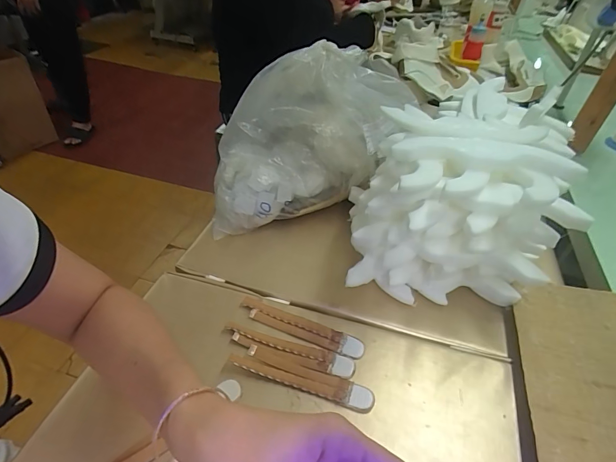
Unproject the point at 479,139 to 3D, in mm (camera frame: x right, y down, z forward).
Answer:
(200, -107, 431)

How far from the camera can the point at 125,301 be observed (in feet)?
1.099

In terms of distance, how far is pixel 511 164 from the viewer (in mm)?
413

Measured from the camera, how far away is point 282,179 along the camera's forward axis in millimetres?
540

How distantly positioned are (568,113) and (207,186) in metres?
1.454

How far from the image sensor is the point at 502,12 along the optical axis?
1.050m

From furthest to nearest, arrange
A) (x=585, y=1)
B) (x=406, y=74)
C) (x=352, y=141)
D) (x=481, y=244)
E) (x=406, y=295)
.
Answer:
(x=585, y=1)
(x=406, y=74)
(x=352, y=141)
(x=406, y=295)
(x=481, y=244)

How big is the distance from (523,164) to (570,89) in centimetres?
63.4

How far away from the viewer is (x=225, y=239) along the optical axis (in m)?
0.552

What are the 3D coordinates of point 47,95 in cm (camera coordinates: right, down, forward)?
(-150.8, -78.2, 214.1)

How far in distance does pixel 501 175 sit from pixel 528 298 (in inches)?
6.50

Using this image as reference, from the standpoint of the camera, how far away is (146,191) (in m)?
1.638

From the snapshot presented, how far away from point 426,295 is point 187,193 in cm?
141.1

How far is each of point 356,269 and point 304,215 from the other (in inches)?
6.69

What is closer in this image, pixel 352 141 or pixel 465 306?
pixel 465 306

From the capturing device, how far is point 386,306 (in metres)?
0.478

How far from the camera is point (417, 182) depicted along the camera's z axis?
0.384 m

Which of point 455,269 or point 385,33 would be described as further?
point 385,33

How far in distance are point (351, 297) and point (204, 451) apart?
324 mm

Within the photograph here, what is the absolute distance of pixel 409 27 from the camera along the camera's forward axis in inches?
49.19

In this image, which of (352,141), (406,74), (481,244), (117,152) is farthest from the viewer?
(117,152)

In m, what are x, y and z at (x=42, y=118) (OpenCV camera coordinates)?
(-1.387, -0.589, 1.928)

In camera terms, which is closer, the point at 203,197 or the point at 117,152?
the point at 203,197
